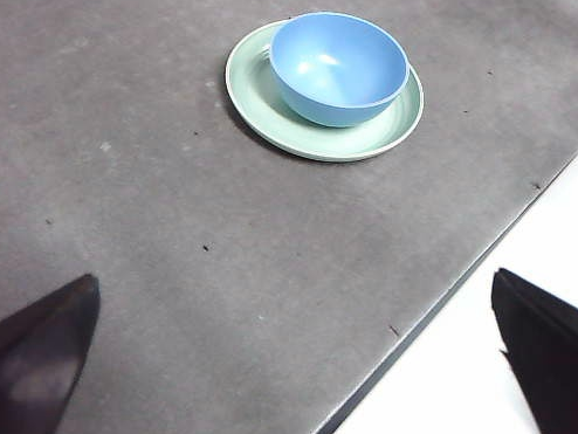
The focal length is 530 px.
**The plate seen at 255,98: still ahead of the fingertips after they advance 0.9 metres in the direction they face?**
no

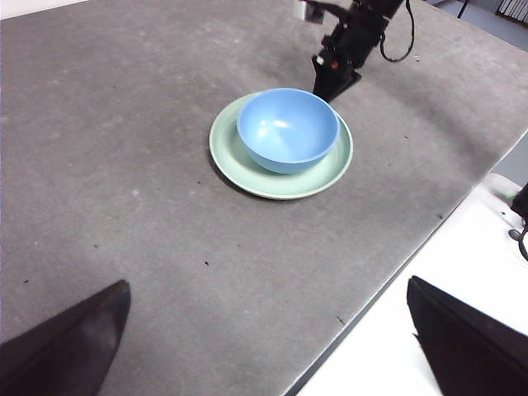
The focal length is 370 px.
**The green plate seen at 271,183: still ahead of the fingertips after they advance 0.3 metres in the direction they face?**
yes

